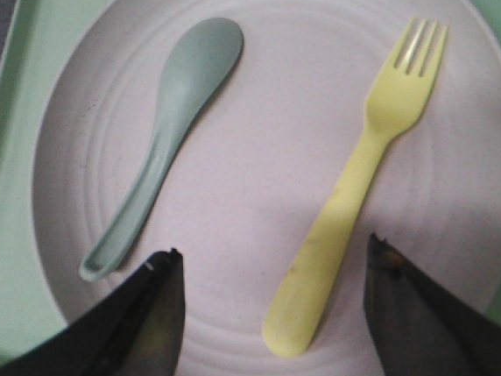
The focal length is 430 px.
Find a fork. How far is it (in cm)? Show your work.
Pixel: (358, 180)
Edges: (273, 352), (435, 21)
Apparent size = sqrt((435 - 273)^2 + (352 - 21)^2) = 369 px
Actual size ≈ 16.4 cm
Depth = focal length * actual size / apparent size = 430 * 16.4 / 369 = 19.1 cm
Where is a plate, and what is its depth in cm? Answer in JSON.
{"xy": [266, 163], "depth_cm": 21.5}
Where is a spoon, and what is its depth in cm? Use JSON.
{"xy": [165, 141], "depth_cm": 22.3}
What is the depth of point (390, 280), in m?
0.09
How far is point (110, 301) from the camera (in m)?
0.09
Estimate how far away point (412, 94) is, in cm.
19.6
